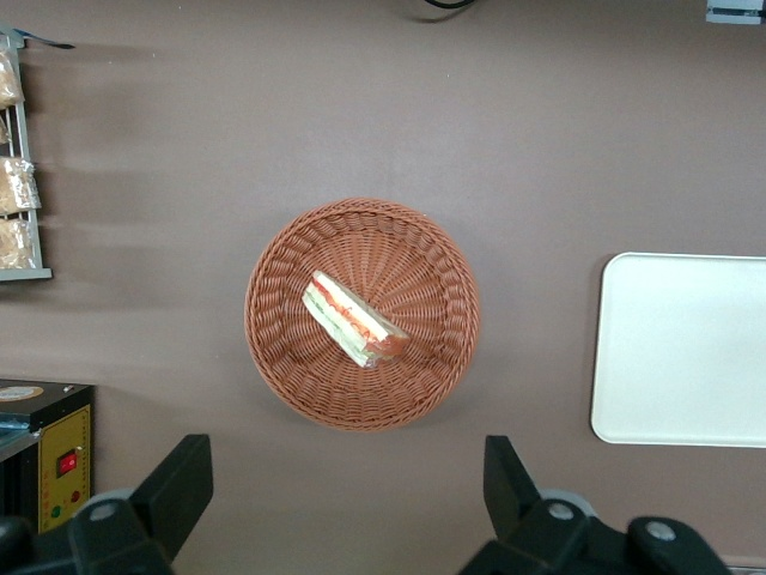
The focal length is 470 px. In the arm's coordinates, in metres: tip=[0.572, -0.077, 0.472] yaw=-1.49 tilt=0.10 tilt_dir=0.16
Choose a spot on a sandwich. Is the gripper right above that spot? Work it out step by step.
Sandwich: at (354, 321)
Spot straight below the gripper: (376, 319)
Offset right in the image ~ -0.025 m
Offset up in the image ~ -0.002 m
Image right, in the arm's axes = (cos(yaw), sin(yaw)) = (cos(-1.49), sin(-1.49)) = (0.081, -0.997)
Image up, in the arm's axes = (-sin(yaw), cos(yaw)) = (0.997, 0.081)
Move = offset right * image right + offset up * image up = -0.025 * (0.081, -0.997) + (-0.002) * (0.997, 0.081) = (-0.004, 0.025) m
Target = tip + move = (0.572, -0.077) + (-0.004, 0.025) = (0.568, -0.052) m
Distance to move = sqrt((-0.004)**2 + 0.025**2) = 0.025 m
Lined up (within 0.02 m)? 0.025 >= 0.02, so no
